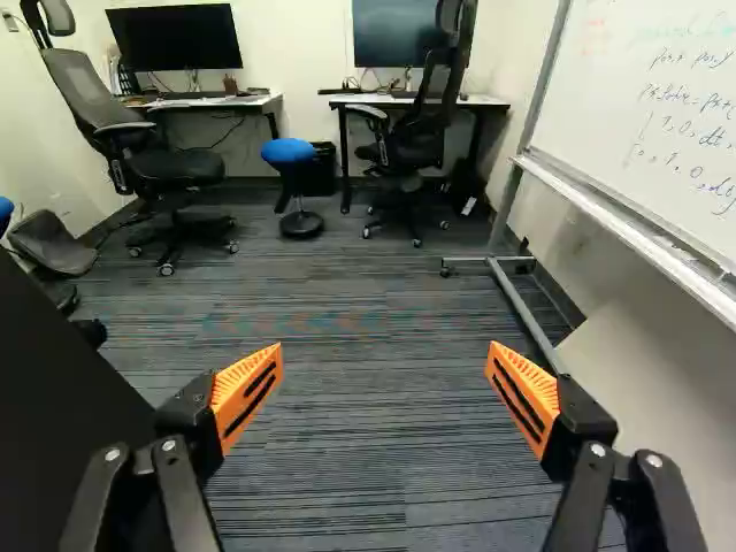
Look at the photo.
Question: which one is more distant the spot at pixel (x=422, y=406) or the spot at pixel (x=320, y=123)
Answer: spot at pixel (x=320, y=123)

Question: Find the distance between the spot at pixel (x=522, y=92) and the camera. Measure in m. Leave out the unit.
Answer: 1.77

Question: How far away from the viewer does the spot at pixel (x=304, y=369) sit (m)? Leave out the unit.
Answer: 1.17

